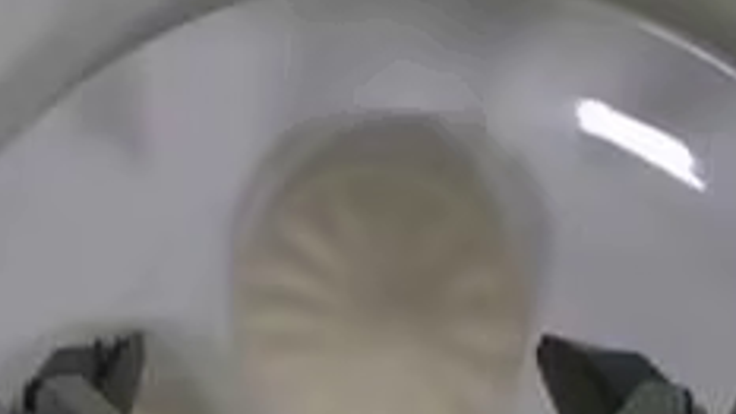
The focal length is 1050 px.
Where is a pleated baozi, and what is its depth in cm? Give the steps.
Position in the image: (380, 286)
Edge pixels: (232, 284), (532, 284)
Size in the image = 532 − 232 = 300 px
Physical size ≈ 7.8 cm
Distance = focal length × physical size ÷ size in the image = 1050 × 7.8 ÷ 300 = 27.3 cm
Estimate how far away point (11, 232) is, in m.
0.273
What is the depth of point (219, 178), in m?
0.284
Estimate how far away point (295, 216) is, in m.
0.268
